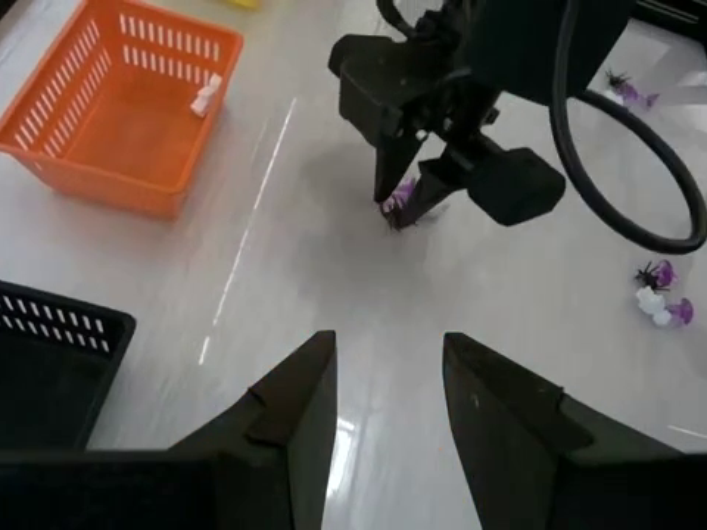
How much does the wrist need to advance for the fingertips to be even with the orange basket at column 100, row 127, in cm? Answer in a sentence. Along where the gripper points, the separation between its tips and the orange basket at column 100, row 127 is 27.2 cm.
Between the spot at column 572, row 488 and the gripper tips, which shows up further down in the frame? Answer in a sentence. In the frame, the spot at column 572, row 488 appears further down.
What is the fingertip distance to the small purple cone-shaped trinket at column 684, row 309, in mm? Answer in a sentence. The small purple cone-shaped trinket at column 684, row 309 sits 407 mm from the gripper's fingertips.
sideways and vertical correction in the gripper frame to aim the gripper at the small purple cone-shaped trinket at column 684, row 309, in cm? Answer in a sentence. To line the gripper up with the small purple cone-shaped trinket at column 684, row 309 in its own frame, it should move 27.7 cm to the right and 11.5 cm down.
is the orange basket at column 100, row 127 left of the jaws yes
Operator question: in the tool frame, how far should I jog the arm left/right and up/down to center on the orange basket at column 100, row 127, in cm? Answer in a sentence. To line the gripper up with the orange basket at column 100, row 127 in its own frame, it should move 19.6 cm to the left and 3.5 cm up.
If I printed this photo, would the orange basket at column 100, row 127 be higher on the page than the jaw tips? Yes.
